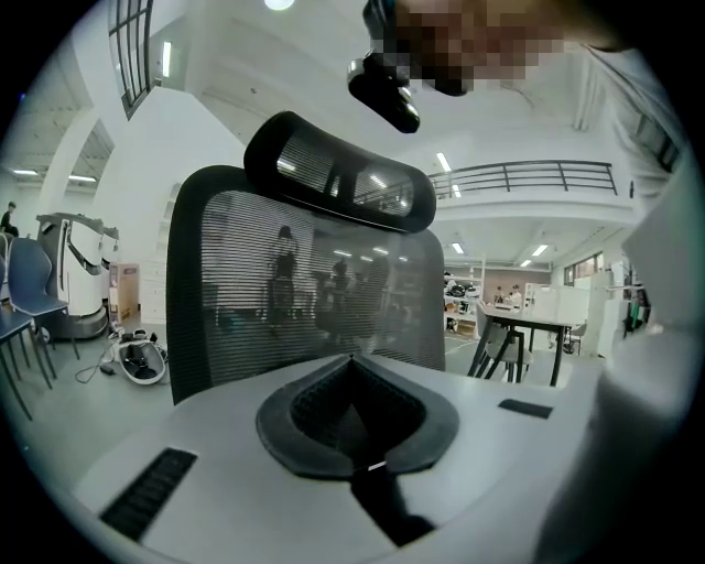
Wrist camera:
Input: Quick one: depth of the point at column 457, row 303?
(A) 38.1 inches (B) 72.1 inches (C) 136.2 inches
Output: (C) 136.2 inches
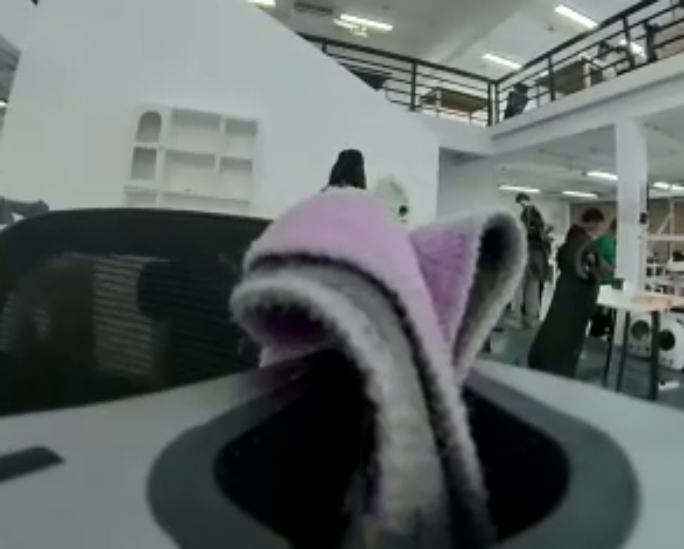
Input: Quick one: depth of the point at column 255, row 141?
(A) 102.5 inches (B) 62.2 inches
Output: (A) 102.5 inches
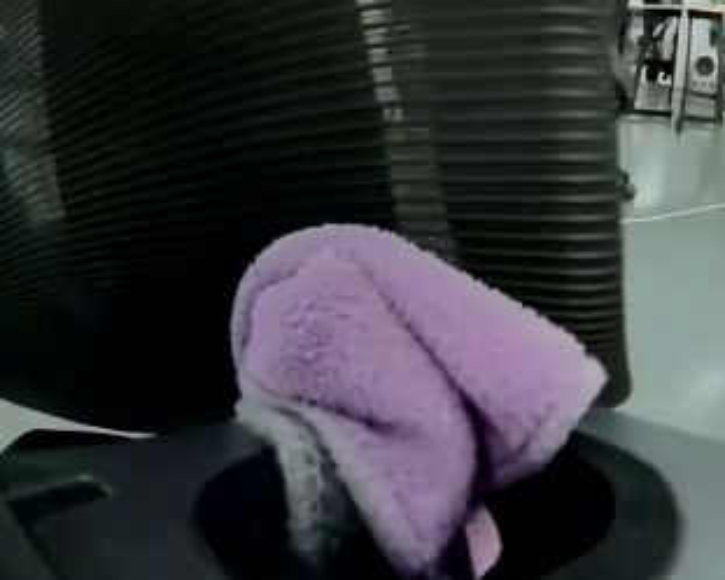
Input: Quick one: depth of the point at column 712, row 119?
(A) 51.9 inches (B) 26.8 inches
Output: (A) 51.9 inches
